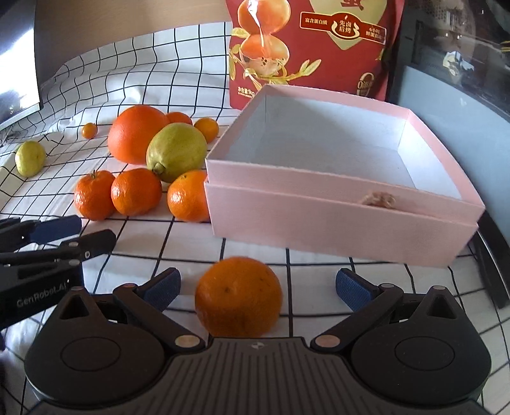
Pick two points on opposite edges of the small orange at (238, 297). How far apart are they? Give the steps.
True size ≈ 4.5 cm
Endpoints: (194, 296), (282, 298)
Size in pixels = √((282 - 194)² + (298 - 296)²) = 88 px
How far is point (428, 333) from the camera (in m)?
0.05
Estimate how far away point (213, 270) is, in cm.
12.3
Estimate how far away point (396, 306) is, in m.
0.07
